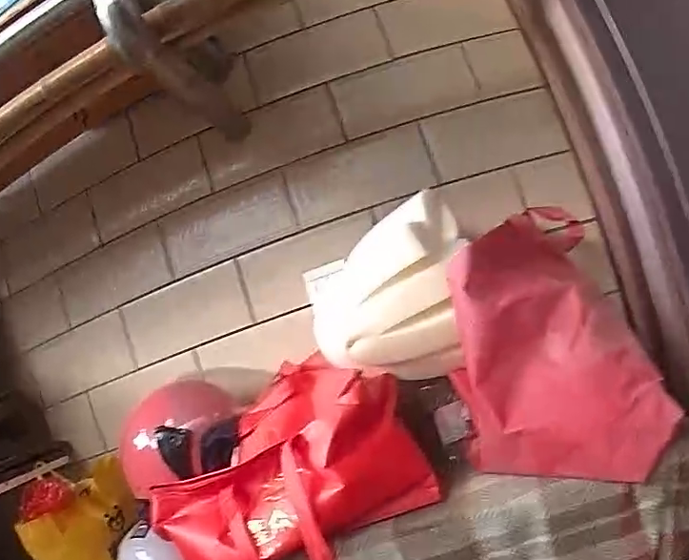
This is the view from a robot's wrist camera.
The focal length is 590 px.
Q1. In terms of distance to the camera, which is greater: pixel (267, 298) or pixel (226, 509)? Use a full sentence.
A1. Of pixel (267, 298) and pixel (226, 509), the more distant from the viewpoint is pixel (267, 298).

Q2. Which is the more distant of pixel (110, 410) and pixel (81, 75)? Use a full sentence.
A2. Measured from the camera, the farther of pixel (110, 410) and pixel (81, 75) is pixel (110, 410).

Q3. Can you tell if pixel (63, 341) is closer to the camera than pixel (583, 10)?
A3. No.

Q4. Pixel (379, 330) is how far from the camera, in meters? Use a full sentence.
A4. Looking through the camera, pixel (379, 330) is about 0.830 m away.

